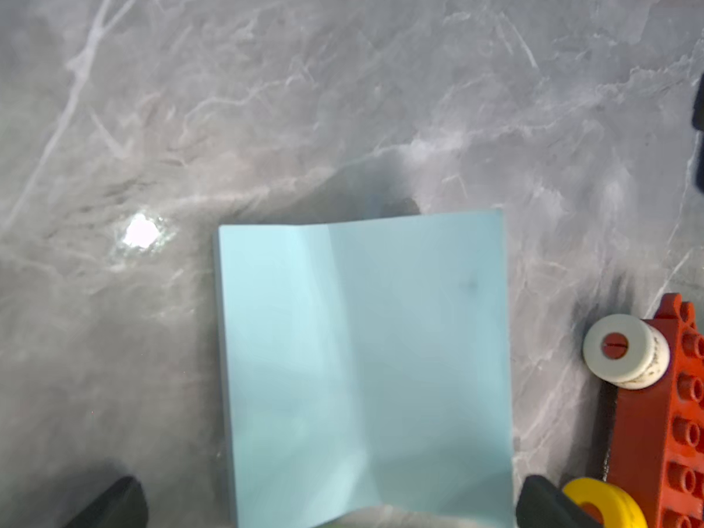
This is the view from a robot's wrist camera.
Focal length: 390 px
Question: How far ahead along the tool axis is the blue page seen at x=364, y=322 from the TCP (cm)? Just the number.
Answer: 3.1

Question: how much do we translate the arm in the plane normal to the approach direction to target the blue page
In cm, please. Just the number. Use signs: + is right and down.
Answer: +0.8, -2.7

